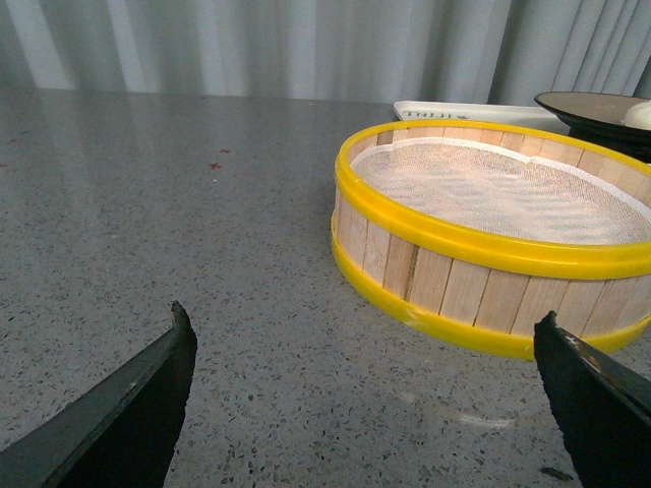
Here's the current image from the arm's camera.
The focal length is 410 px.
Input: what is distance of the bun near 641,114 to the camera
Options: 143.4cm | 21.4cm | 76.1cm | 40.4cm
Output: 40.4cm
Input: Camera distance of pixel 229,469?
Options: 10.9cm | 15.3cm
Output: 15.3cm
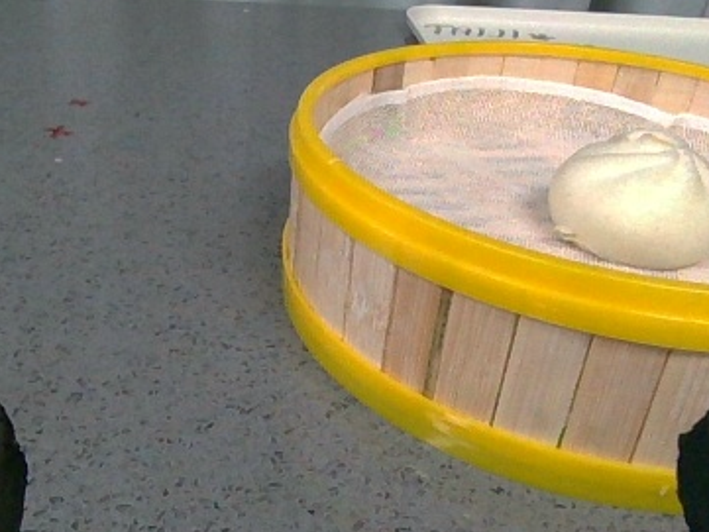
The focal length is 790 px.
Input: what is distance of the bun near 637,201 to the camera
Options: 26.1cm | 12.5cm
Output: 26.1cm
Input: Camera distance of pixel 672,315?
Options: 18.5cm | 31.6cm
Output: 18.5cm
